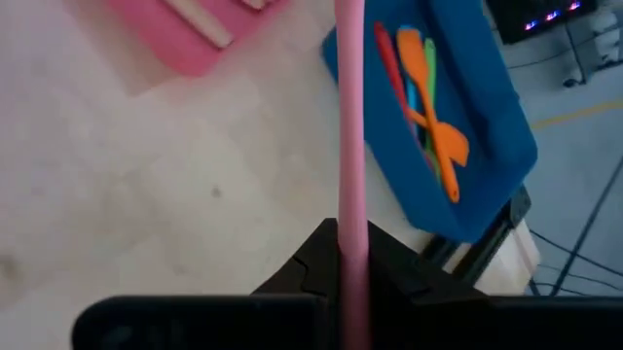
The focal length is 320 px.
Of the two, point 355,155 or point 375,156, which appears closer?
point 355,155

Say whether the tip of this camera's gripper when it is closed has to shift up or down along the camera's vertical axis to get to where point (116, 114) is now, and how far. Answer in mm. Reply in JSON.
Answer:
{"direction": "up", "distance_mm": 64}

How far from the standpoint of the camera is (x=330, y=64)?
333mm

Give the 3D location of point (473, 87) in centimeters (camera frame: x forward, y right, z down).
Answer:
(42.0, 21.5, -12.0)

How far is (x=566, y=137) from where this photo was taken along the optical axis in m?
2.879

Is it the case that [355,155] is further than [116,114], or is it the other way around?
[116,114]

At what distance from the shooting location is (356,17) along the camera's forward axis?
0.092m

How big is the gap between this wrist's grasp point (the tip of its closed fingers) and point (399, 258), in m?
0.036

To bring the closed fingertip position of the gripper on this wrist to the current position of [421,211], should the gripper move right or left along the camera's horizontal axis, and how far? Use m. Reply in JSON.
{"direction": "right", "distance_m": 0.111}

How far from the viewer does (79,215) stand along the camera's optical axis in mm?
211

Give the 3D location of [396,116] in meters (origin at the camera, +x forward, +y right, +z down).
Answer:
(0.297, 0.079, -0.057)

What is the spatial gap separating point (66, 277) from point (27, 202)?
0.177ft

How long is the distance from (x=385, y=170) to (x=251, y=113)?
0.525 feet

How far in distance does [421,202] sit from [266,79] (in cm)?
20.9

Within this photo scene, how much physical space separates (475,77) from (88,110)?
42.8cm

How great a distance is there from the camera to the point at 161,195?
240mm

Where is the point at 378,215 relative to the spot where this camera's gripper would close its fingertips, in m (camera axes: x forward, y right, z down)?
(0.251, 0.064, 0.025)

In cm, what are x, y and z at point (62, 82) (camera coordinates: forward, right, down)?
(21.0, -16.9, -6.4)

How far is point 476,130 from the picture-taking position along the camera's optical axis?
1.469ft

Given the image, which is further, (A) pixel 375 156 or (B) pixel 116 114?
(A) pixel 375 156

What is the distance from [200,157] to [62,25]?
125 millimetres

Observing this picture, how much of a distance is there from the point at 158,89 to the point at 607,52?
3766mm

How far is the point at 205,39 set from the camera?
10.30 inches

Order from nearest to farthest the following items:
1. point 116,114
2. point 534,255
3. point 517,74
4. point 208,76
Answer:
point 116,114, point 208,76, point 534,255, point 517,74

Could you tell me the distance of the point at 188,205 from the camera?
25.0 cm

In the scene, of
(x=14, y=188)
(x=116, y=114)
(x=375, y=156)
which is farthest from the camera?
(x=375, y=156)

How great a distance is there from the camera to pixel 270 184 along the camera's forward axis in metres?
0.290
